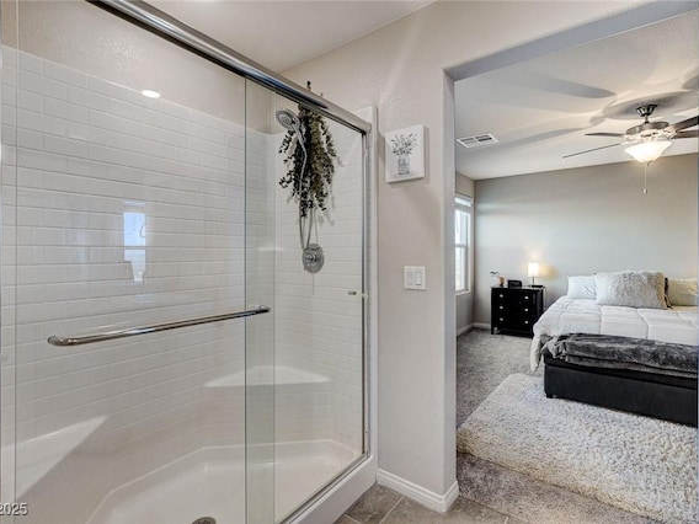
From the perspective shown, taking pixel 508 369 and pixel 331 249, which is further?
pixel 508 369

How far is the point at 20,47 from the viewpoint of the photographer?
1398 mm

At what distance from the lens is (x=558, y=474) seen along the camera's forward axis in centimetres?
193

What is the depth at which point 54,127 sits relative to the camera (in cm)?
150

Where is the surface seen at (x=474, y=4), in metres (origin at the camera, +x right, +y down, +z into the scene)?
(0.56, -1.15, 1.58)

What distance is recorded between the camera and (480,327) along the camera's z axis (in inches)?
223

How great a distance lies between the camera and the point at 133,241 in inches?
70.1

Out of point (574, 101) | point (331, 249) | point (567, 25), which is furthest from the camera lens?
point (574, 101)

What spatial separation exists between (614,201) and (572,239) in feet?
2.30

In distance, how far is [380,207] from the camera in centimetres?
190

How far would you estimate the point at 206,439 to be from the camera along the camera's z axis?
6.48 ft

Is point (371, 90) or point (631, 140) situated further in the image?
point (631, 140)

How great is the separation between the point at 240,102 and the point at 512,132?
9.01 feet

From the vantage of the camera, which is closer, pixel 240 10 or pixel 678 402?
pixel 240 10

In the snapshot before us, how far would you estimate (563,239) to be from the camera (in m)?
5.18

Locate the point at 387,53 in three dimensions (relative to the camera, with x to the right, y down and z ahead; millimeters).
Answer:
(198, -1090, 1855)

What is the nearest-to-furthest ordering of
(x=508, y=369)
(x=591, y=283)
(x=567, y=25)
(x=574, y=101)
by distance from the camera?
(x=567, y=25), (x=574, y=101), (x=508, y=369), (x=591, y=283)

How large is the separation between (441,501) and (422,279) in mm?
1054

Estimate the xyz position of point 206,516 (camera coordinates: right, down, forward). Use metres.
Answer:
(-0.64, 1.14, 1.60)

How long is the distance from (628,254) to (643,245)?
0.19 metres

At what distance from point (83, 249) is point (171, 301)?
19.8 inches

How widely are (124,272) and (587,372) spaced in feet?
10.7

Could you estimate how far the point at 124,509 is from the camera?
1.58 m
